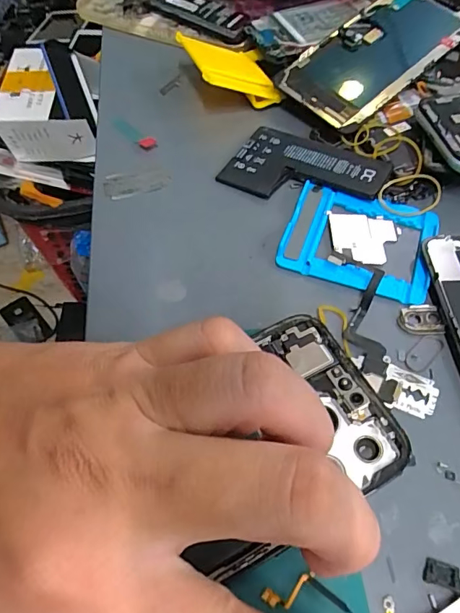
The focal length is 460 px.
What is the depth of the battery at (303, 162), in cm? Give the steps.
Endpoints: (234, 155), (377, 196)
Actual size ≈ 9.3 cm
Size in pixels = √((377 - 234)² + (196 - 155)²) = 149 px
Distance from the camera = focal length · actual size / size in pixels = 460 · 9.3 / 149 = 28.7 cm
